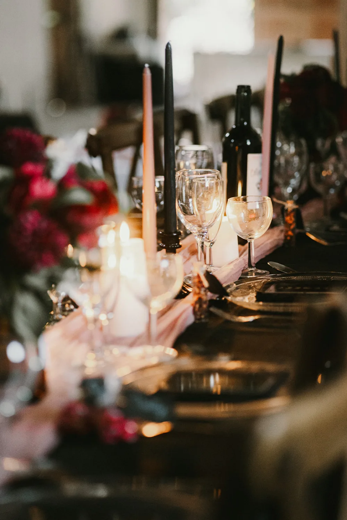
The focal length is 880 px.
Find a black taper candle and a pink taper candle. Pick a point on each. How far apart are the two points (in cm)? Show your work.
Black taper candle: at (169, 160), depth ≈ 131.3 cm
Pink taper candle: at (148, 170), depth ≈ 119.4 cm
Difference in the image plane ≈ 3.9 cm
Depth difference = 131.3 - 119.4 = 11.9 cm
Total distance = √(difference in the image plane² + depth difference²) = √(3.9² + 11.9²) = 12.5 cm
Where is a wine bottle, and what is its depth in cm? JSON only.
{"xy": [242, 151], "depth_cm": 159.7}
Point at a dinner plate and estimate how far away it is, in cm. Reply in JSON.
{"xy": [211, 389], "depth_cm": 94.1}
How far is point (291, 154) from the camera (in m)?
1.90
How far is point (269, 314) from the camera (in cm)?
119.0
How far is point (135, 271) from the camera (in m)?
1.10
